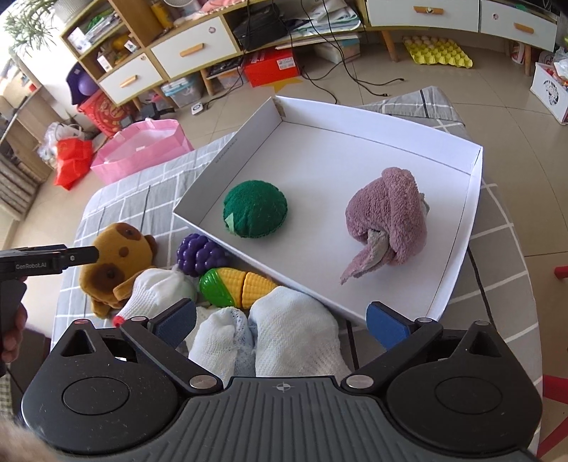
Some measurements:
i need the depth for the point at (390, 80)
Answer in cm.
81 centimeters

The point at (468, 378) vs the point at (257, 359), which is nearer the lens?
The point at (468, 378)

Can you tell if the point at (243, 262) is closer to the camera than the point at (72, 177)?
Yes

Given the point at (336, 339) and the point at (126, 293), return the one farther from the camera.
The point at (126, 293)

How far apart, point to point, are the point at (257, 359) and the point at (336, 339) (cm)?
7 centimeters

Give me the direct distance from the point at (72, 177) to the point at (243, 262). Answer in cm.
166 centimeters

